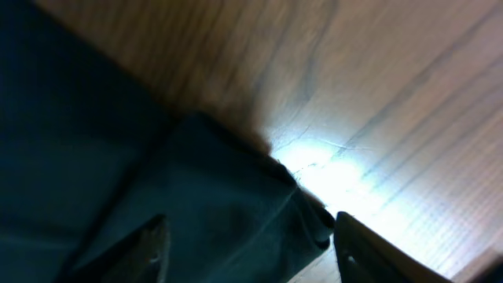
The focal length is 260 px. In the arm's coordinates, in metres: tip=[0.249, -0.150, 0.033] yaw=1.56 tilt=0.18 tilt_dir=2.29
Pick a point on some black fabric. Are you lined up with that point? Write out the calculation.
Black fabric: pixel (107, 166)
Spot straight below the gripper: (238, 184)
Gap right in the image ≈ -0.066 m
Gap up in the image ≈ 0.011 m
Image right, in the arm's axes = (cos(yaw), sin(yaw)) = (cos(1.56), sin(1.56)) = (0.011, 1.000)
Image up, in the arm's axes = (-sin(yaw), cos(yaw)) = (-1.000, 0.011)
Move = gap right × image right + gap up × image up = -0.066 × (0.011, 1.000) + 0.011 × (-1.000, 0.011) = (-0.012, -0.066) m
New position = tip + move = (0.249, -0.150) + (-0.012, -0.066) = (0.237, -0.216) m
Length of the move = √((-0.012)² + (-0.066)²) = 0.067 m
Lined up (within 0.02 m)? 0.067 ≥ 0.02, so no
